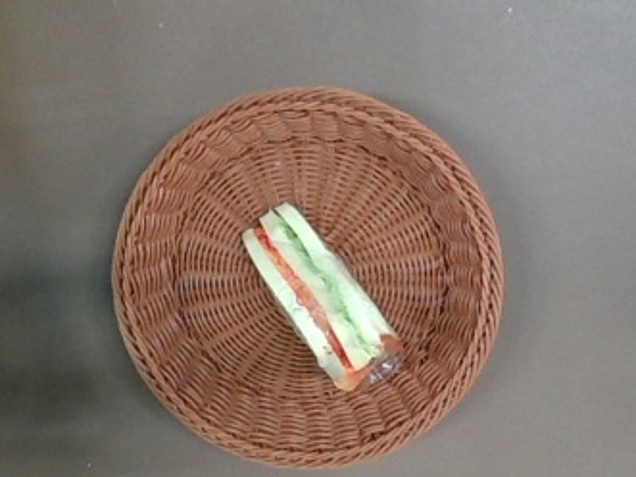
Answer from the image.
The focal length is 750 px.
> If a gripper is opened to exactly fit the sandwich and then used on the basket located at column 391, row 197, would the opening be too narrow or too wide?
too narrow
> If someone assumed the sandwich was exactly as large as the basket located at column 391, row 197, would they overestimate or underestimate the size of the sandwich?
overestimate
